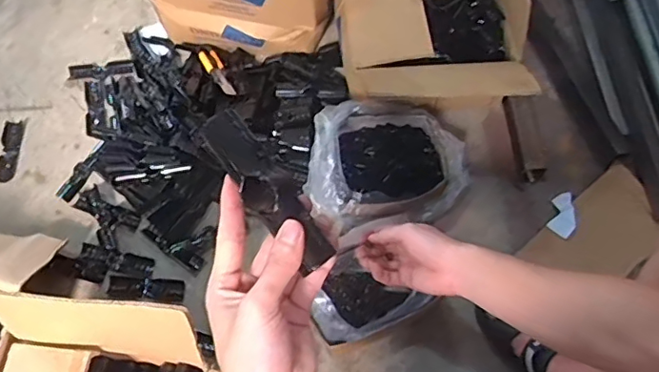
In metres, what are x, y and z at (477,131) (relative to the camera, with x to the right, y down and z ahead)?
(0.269, -0.100, 1.002)

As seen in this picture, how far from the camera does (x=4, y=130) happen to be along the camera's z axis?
105.9 cm

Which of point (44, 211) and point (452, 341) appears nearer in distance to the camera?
point (452, 341)

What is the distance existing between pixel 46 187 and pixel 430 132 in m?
0.706

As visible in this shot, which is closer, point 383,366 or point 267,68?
point 383,366

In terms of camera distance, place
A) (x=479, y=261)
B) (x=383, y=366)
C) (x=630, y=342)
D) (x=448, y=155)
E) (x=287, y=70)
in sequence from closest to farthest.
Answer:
(x=630, y=342)
(x=479, y=261)
(x=383, y=366)
(x=448, y=155)
(x=287, y=70)

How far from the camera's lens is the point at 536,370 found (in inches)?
30.99

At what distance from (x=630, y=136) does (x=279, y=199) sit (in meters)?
0.820

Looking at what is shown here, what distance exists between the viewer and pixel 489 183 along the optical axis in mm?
967

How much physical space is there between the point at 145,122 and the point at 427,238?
2.024 ft

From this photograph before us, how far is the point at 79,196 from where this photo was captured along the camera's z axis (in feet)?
3.238

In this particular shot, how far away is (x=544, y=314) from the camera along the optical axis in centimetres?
56.8

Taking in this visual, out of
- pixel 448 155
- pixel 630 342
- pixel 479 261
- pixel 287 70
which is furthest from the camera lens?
pixel 287 70

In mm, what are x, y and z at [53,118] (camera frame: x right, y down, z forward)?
(-537, -131, 1074)

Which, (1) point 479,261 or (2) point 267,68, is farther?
(2) point 267,68

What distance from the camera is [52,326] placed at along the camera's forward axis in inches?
27.38

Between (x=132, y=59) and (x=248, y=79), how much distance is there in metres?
0.265

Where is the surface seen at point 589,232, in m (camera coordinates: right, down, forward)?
(0.435, 0.077, 0.919)

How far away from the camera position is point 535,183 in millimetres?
974

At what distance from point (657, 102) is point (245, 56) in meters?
0.772

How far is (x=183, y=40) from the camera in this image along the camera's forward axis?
3.588 ft

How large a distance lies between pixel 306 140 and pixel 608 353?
0.581 metres

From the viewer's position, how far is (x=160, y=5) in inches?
39.89
